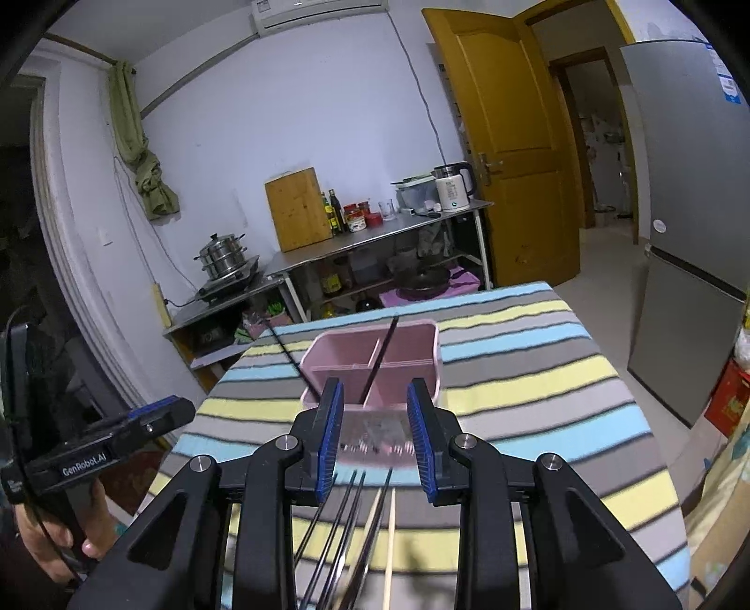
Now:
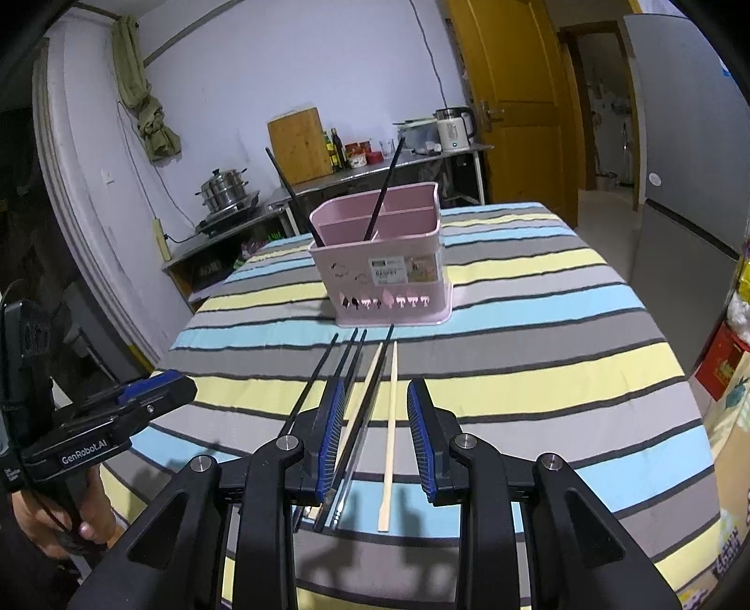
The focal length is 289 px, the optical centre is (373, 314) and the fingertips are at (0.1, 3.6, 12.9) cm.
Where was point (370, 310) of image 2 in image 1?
[368, 455]
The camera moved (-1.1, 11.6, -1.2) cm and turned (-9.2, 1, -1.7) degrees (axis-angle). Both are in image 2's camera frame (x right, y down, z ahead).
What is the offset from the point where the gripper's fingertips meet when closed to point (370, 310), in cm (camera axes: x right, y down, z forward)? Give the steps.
In image 1: (368, 455)
Lens distortion: too large to triangulate
Depth by eye ≈ 34.1 cm
Right of the camera = (x - centre x) * depth / focal length = (370 - 373) * 34.1 / 289 = -0.4 cm
Down from the camera = (y - centre y) * depth / focal length = (310 - 314) * 34.1 / 289 = -0.5 cm
From the fingertips = (right, down, depth) - fingertips = (-0.4, -0.5, 34.1) - (0.1, 3.6, 12.9) = (-0.5, -4.1, 21.2) cm
Is that point where the fingertips would close? no
